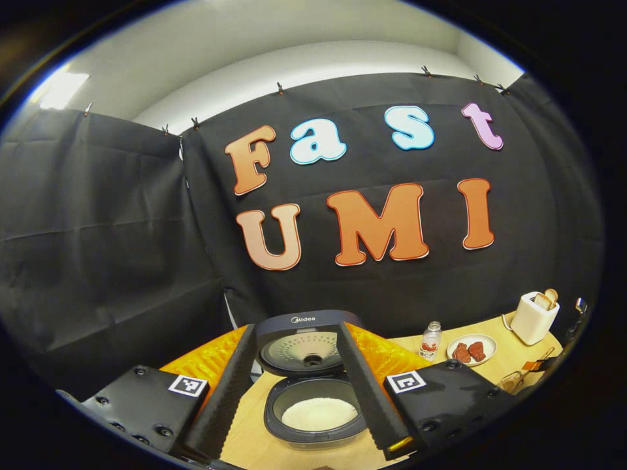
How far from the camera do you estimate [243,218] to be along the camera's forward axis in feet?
3.19

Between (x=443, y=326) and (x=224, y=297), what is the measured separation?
1141mm

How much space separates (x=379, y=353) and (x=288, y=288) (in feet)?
2.86

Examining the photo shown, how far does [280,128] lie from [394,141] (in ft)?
1.66

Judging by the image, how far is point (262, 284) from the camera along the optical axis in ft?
3.33

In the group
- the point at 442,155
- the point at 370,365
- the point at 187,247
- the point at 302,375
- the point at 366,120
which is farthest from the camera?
the point at 187,247

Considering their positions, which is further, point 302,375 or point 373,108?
point 373,108

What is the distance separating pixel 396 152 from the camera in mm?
695

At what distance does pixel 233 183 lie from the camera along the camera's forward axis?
0.96 metres

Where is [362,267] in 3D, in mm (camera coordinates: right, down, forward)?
(195, 146, 796)

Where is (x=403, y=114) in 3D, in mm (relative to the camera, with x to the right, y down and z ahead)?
(378, -545, 656)

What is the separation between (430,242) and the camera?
2.280ft

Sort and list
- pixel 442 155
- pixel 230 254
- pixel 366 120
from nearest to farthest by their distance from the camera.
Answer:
pixel 442 155, pixel 366 120, pixel 230 254

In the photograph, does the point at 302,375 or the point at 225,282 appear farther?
the point at 225,282

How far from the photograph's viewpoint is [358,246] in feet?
2.60

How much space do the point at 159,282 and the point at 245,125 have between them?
94.9 cm

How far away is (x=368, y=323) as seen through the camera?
0.81 m

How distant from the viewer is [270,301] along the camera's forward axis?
1.01m

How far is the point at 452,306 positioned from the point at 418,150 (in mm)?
706

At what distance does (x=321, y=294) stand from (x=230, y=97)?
1.35 m

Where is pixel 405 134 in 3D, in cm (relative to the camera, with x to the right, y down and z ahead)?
(37.0, -43.7, 67.1)

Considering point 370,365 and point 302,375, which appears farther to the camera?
point 302,375

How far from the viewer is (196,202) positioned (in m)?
1.02
